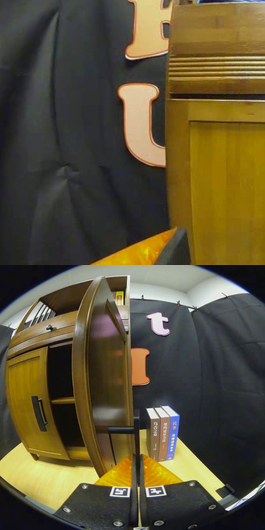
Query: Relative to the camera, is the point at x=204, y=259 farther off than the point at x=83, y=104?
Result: No.
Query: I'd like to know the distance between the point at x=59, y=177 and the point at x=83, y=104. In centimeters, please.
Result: 32.3 centimeters.
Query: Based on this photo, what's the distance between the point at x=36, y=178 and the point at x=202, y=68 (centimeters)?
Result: 82.2 centimeters.
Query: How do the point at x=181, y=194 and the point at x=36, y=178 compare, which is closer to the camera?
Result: The point at x=181, y=194.
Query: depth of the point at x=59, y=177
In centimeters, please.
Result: 105.6 centimeters.
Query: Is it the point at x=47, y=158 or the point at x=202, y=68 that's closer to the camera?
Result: The point at x=202, y=68.
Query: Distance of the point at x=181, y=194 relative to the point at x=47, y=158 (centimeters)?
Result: 74.7 centimeters.
